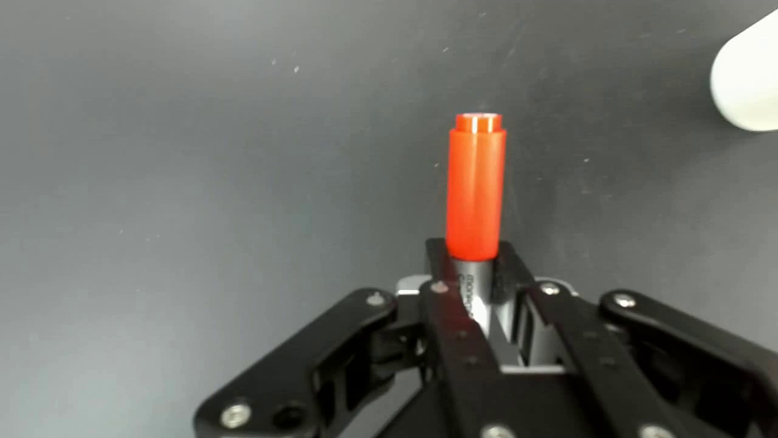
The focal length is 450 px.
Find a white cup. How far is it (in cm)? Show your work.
Position in the image: (750, 79)
Edge pixels: (743, 31), (743, 129)
Size in the image = 129 - 31 = 98 px
True size: about 5.5 cm
Depth = focal length * true size / size in the image = 450 * 5.5 / 98 = 25.3 cm
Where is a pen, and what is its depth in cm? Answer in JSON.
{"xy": [476, 188], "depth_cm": 14.9}
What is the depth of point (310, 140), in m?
0.250
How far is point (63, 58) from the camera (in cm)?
24.2
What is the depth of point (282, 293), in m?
0.252
